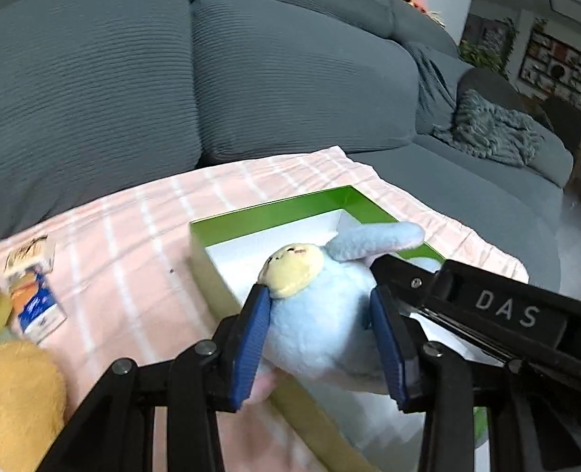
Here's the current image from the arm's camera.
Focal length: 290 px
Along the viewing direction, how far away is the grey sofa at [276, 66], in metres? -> 0.449 metres, roughly.
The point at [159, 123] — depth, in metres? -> Its depth is about 0.367 metres.
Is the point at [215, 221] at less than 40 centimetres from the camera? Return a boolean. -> True
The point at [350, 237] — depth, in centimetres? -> Approximately 13.4 centimetres.
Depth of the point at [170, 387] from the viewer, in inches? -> It's about 2.5 inches away.
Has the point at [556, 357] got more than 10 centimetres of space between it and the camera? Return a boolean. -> False
